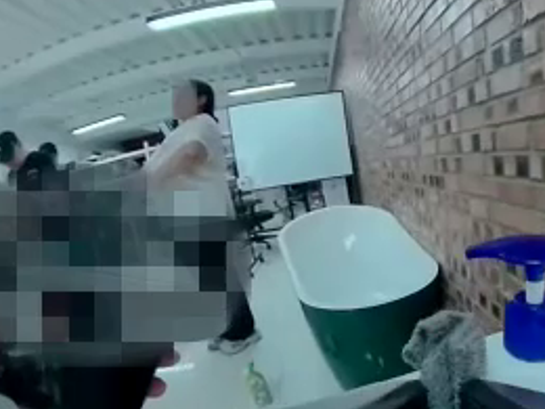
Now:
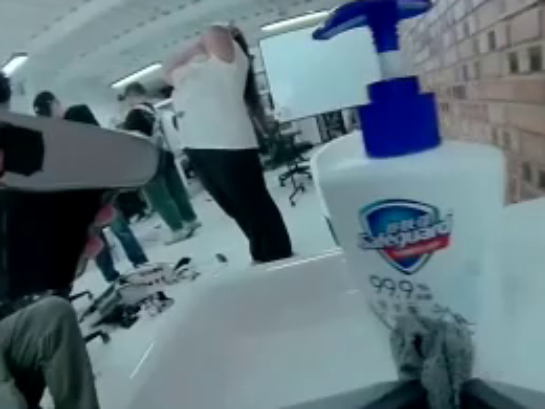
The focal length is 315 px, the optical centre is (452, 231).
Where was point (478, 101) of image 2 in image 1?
[459, 194]
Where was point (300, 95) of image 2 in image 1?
[265, 164]
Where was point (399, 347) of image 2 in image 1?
on the gripper
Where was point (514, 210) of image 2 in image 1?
hidden
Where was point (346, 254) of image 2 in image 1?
out of view
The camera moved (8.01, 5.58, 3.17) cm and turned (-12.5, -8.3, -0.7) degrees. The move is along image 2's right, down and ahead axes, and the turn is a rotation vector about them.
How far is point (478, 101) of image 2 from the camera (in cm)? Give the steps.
In image 1: (459, 194)
Lens distortion: too large to triangulate
Depth by eye ~ 86.0 cm
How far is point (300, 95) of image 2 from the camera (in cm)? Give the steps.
In image 1: (265, 164)
Lens distortion: too large to triangulate
Depth by eye ~ 268.8 cm
